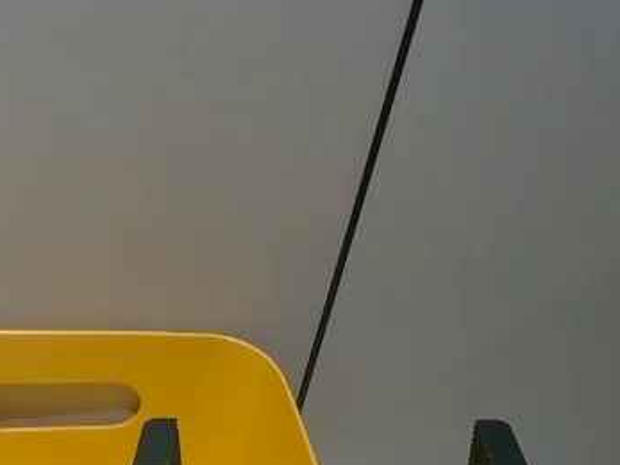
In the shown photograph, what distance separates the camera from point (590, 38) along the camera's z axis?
280 millimetres

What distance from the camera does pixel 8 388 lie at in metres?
0.317

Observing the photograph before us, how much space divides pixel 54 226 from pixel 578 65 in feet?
0.712

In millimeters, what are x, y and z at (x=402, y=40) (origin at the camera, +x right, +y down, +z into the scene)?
(34, -70, 266)

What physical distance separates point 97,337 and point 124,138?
0.319ft

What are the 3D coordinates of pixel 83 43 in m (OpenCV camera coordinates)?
(-0.078, -0.064, 0.243)

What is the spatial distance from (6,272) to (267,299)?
113 mm

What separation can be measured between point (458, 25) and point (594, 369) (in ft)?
0.751

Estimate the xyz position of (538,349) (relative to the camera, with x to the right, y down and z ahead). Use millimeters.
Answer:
(123, 64, 379)

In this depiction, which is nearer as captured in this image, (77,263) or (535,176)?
(77,263)

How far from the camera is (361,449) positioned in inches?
15.79

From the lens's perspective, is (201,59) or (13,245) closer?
(201,59)

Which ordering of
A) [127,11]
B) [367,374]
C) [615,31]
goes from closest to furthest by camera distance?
[127,11], [615,31], [367,374]

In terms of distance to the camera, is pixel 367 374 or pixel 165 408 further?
pixel 367 374

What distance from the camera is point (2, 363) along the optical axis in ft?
0.993

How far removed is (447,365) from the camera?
0.372m

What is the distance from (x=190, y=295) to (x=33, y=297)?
2.66 inches

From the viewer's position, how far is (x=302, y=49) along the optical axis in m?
0.260

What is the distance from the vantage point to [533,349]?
37.8 cm

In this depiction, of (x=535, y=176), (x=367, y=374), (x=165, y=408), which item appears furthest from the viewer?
(x=367, y=374)

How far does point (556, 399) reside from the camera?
0.408m

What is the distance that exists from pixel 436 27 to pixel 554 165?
8.8 centimetres

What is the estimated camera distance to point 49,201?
0.273 metres
